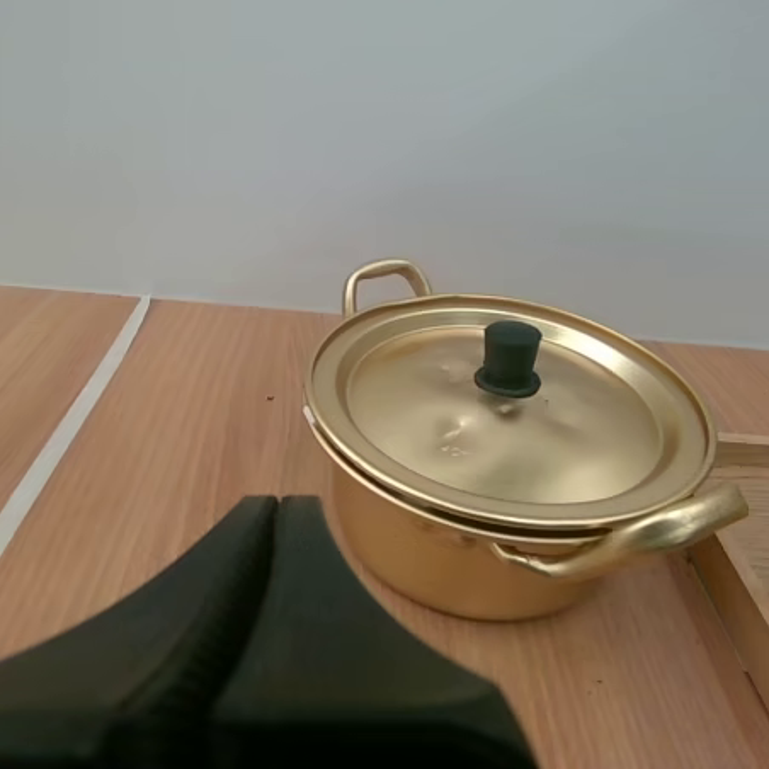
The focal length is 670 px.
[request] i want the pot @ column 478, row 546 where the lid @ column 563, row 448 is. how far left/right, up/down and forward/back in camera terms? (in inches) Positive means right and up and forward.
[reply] (1.4, 1.3, 0.8)
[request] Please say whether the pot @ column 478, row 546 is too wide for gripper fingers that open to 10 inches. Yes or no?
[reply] No.
